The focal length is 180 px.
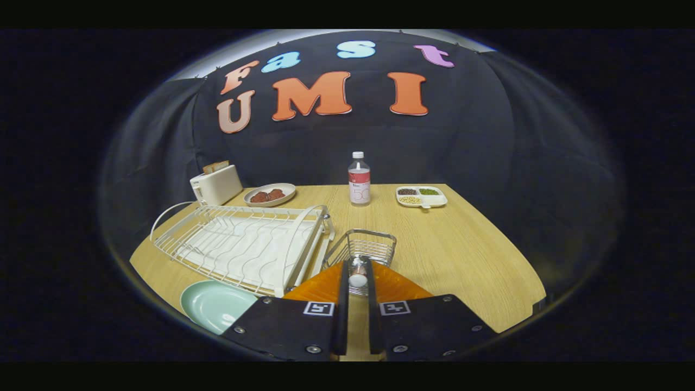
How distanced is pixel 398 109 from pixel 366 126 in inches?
5.99

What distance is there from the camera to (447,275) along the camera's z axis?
26.2cm

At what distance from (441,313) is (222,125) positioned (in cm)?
108.6

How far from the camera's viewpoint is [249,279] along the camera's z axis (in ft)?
0.85

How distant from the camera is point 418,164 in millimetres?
681

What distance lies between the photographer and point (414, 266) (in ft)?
0.96

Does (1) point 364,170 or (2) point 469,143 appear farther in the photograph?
(2) point 469,143

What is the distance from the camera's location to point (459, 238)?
348mm

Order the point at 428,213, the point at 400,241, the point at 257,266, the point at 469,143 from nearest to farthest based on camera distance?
the point at 257,266 → the point at 400,241 → the point at 428,213 → the point at 469,143

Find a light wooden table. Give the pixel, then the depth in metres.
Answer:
(445,244), 0.336 metres

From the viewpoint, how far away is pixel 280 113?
2.062 ft

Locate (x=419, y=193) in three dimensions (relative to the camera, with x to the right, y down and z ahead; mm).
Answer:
(216, -35, 545)

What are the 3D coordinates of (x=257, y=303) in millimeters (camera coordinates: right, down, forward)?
(-50, 61, 68)

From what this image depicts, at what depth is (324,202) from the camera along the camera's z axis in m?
0.54

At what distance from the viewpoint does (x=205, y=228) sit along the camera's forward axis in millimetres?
399

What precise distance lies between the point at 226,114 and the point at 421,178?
102.8 cm

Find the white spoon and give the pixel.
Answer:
(358, 278)

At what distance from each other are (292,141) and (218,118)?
523mm

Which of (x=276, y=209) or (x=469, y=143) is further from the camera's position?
(x=469, y=143)
